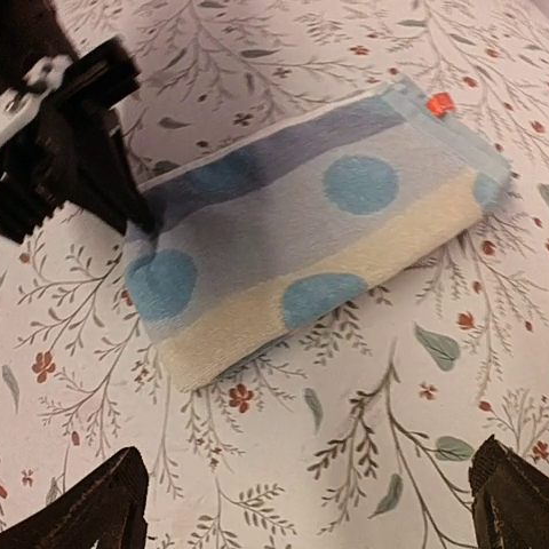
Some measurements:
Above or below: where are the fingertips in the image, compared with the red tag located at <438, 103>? below
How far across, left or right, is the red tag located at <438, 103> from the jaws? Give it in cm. 10 centimeters right
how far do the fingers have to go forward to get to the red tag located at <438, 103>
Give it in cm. 24 centimeters
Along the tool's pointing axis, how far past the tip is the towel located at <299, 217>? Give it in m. 0.16 meters
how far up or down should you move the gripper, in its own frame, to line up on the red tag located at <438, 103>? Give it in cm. 9 centimeters up
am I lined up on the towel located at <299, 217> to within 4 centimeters yes
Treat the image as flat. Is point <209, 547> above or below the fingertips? below
